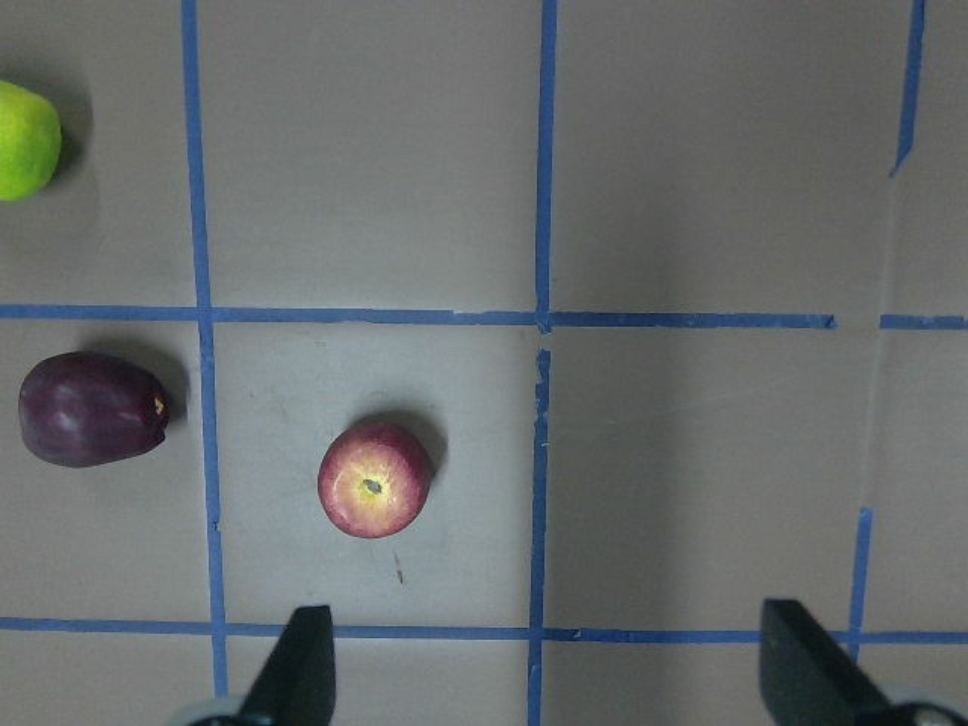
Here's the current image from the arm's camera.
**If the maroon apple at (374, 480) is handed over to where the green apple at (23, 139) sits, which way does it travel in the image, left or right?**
left

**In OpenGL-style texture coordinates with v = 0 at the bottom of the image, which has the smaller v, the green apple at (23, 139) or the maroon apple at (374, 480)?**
the maroon apple

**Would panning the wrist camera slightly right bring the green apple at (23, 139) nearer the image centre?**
no

